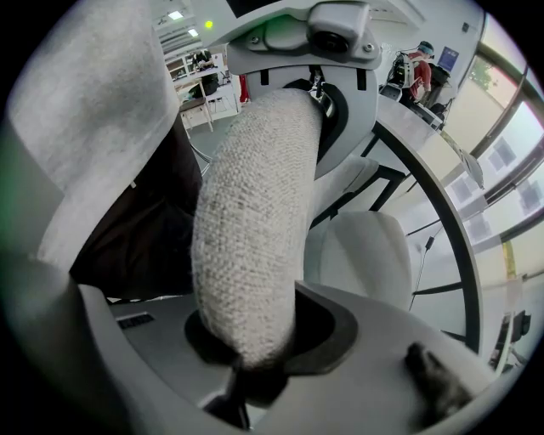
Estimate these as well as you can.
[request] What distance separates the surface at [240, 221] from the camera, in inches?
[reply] That's 2.7 inches.
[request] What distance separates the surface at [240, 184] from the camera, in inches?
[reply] That's 2.8 inches.
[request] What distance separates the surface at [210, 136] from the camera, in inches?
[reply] That's 55.4 inches.
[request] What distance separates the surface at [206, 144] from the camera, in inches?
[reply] That's 52.9 inches.
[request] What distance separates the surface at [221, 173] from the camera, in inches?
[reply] That's 2.8 inches.
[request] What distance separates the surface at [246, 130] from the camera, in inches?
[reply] That's 2.9 inches.
